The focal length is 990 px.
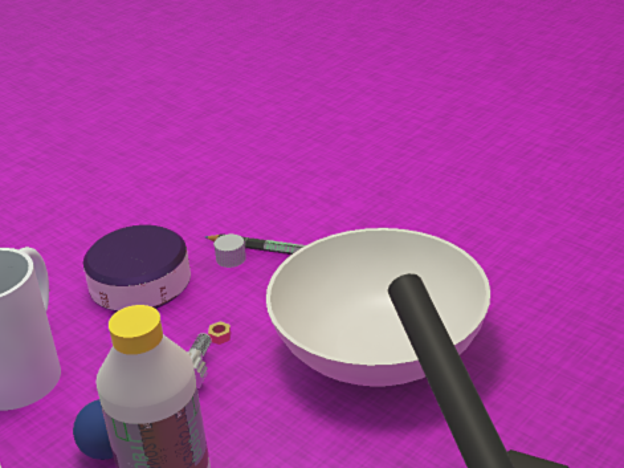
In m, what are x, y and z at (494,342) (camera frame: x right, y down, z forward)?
(0.139, 0.082, 0.748)

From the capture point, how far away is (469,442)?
502mm

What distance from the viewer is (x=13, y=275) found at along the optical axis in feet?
2.401

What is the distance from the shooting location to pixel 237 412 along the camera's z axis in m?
0.704

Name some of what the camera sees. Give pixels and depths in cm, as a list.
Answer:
- bottle (153,415): 58.7 cm
- can (137,267): 80.1 cm
- mug (1,325): 68.4 cm
- cap (229,251): 84.3 cm

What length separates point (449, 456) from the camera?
2.153 ft

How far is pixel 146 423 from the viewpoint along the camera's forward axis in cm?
58.9

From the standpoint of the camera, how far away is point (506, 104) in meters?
1.074

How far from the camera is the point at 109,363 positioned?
0.591 m

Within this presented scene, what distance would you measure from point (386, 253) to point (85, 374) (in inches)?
9.85

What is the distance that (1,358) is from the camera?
698mm

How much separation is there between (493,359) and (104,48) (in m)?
0.755

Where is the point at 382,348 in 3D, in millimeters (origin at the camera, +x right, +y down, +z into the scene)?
(53, 86, 745)
